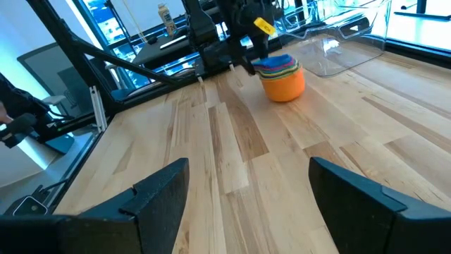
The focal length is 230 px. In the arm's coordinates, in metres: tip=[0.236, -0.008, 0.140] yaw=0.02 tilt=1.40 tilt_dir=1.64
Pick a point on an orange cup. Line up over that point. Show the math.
Orange cup: pixel (284, 89)
Where the gripper would land: below the image
Error right in the image ≈ 0.061 m
Error up in the image ≈ 0.327 m
Image right, in the arm's axes = (cos(yaw), sin(yaw)) = (cos(0.02), sin(0.02)) = (1.000, 0.020)
Image up, in the arm's axes = (-sin(yaw), cos(yaw)) = (-0.020, 1.000)
Move = error right · image right + error up · image up = 0.061 · (1.000, 0.020) + 0.327 · (-0.020, 1.000) = (0.054, 0.328) m
New position = tip + move = (0.236, -0.008) + (0.054, 0.328) = (0.290, 0.320) m
Distance to move = √(0.054² + 0.328²) = 0.332 m
Lined up to begin with (within 0.02 m)? 0.332 ≥ 0.02, so no
